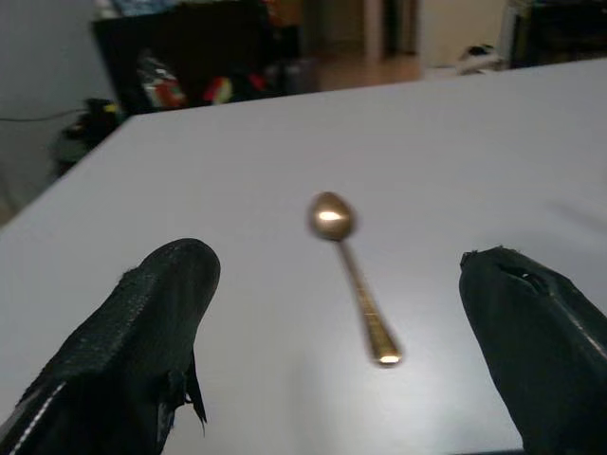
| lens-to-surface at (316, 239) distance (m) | 0.324 |
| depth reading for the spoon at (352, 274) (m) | 0.283 |
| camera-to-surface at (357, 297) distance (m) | 0.264 |
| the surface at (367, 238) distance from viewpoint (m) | 0.317 |
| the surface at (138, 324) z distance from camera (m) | 0.065 |
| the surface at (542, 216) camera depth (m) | 0.317 |
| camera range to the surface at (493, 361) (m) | 0.087 |
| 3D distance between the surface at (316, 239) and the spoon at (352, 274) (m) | 0.054 |
